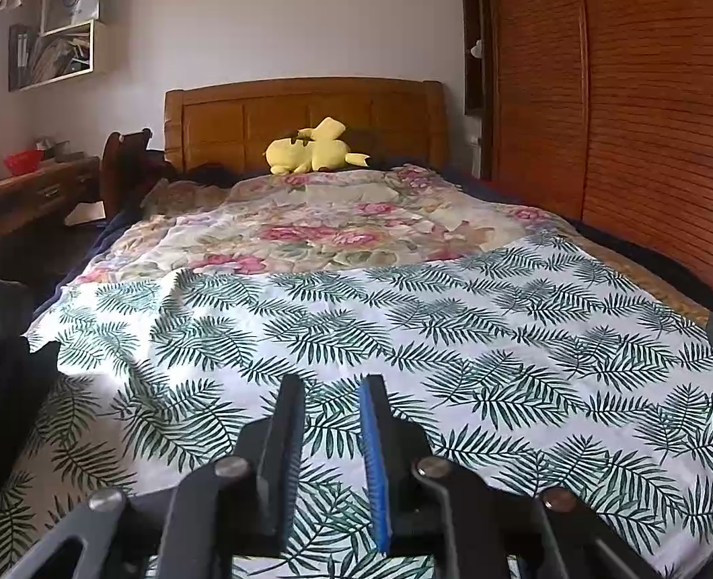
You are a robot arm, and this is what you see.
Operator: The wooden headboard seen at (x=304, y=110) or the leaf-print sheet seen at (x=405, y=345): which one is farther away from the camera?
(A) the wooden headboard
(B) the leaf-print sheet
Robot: A
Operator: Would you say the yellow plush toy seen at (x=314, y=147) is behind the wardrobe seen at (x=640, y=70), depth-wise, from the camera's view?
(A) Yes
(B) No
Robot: A
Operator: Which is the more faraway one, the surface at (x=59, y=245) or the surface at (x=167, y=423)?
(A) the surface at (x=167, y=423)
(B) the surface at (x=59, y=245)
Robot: B
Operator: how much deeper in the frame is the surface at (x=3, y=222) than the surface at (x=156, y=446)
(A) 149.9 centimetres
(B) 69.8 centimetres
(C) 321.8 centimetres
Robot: B
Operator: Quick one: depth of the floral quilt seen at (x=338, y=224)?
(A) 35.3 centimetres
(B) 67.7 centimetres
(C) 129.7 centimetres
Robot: C
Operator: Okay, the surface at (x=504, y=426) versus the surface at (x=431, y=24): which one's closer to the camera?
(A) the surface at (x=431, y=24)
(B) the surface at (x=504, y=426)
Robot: B
